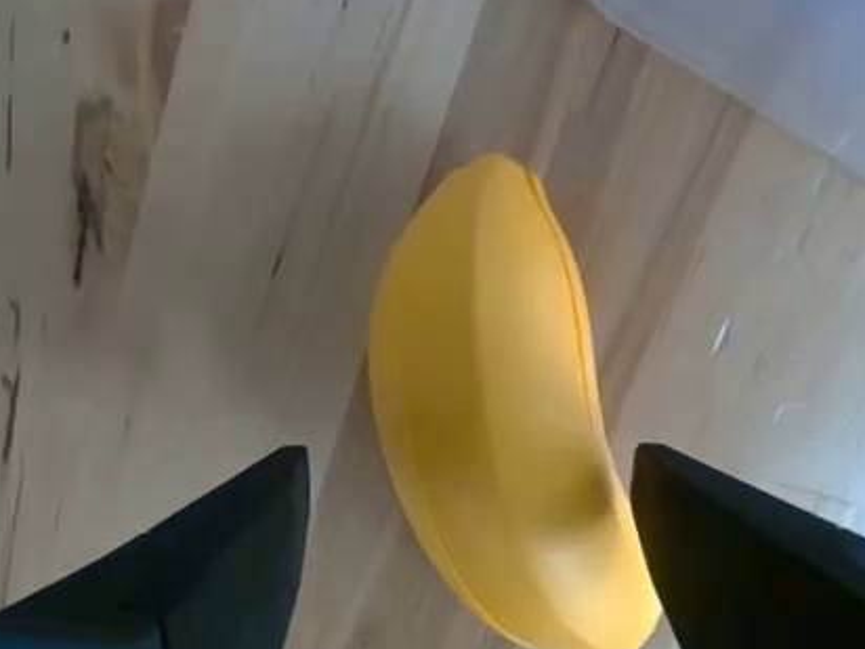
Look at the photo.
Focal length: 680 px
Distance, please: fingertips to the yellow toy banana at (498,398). 0.015 meters
